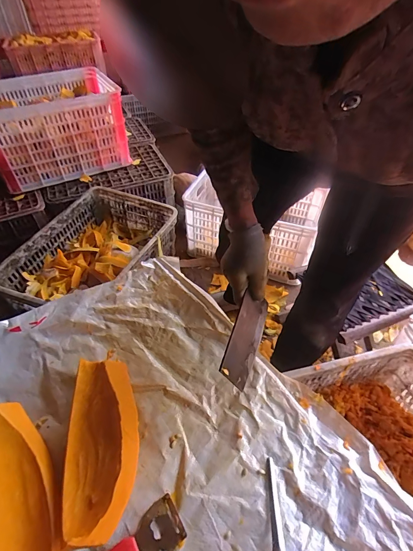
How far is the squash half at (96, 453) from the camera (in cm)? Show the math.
Endpoints: (114, 360), (90, 547)
Real size ~ 29.2 cm
Size in pixels = sqrt((114 - 90)**2 + (547 - 360)**2) = 189 px
Focal length ~ 300 px
Depth = focal length * real size / size in pixels = 300 * 29.2 / 189 = 46.3 cm
